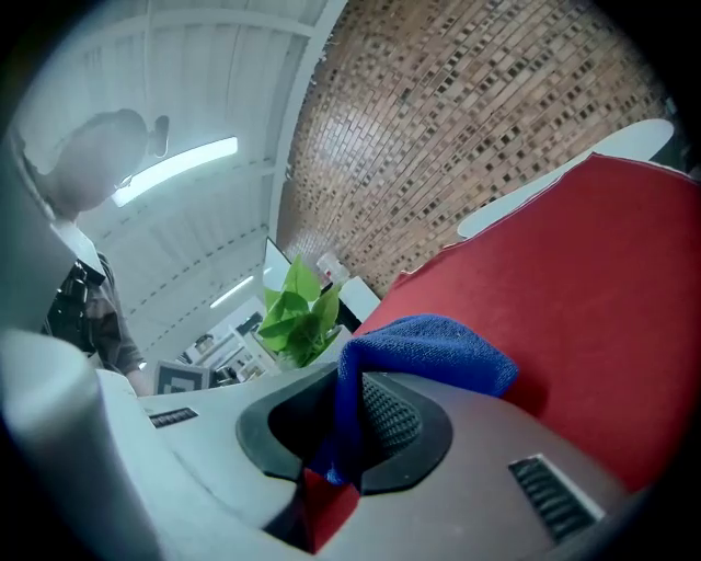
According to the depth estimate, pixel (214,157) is 1.24 m from the camera.
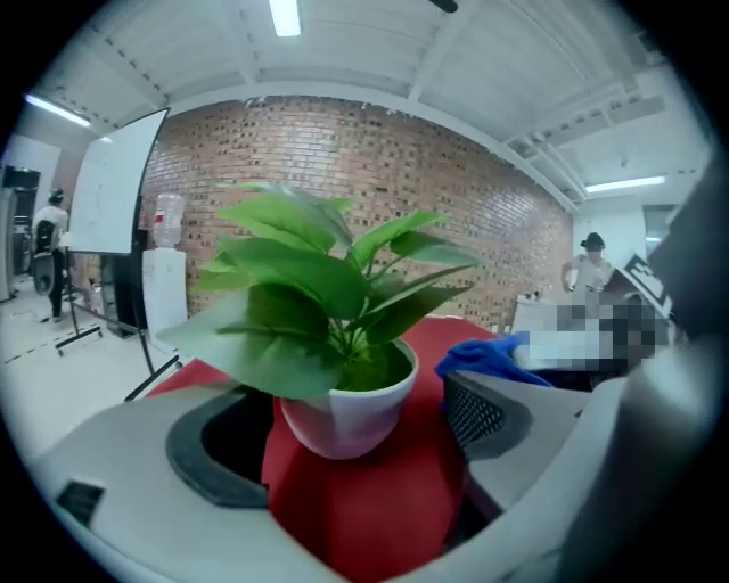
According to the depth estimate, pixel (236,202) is 1.36 m from the camera.
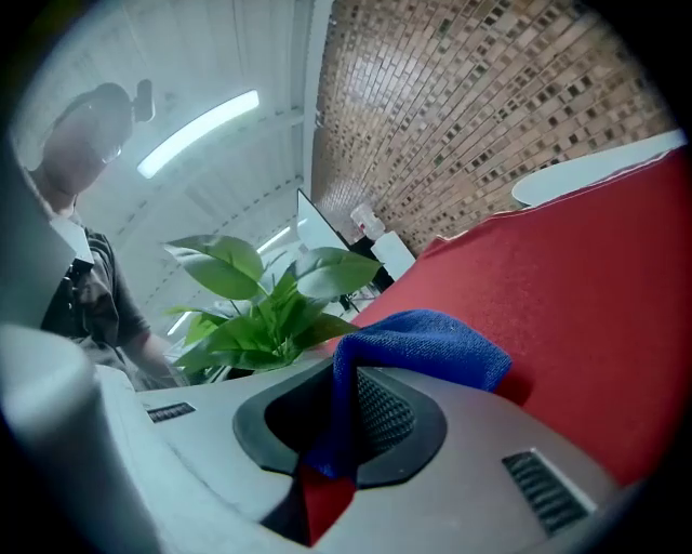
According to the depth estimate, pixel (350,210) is 2.86 m from the camera.
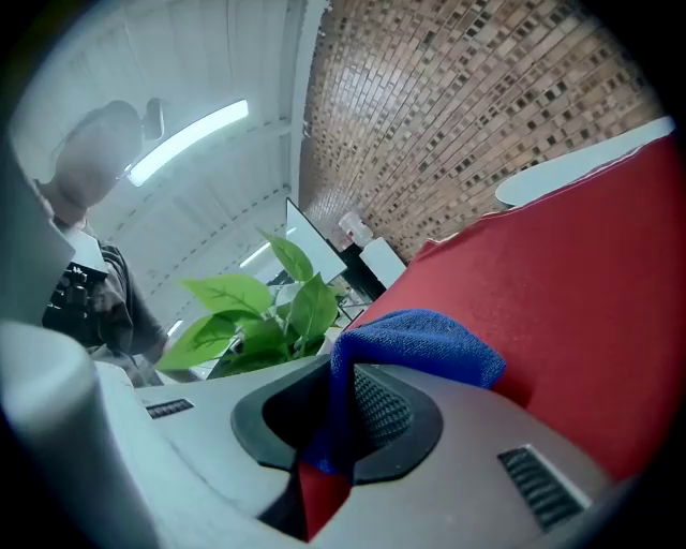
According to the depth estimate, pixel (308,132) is 1.87 m from the camera.
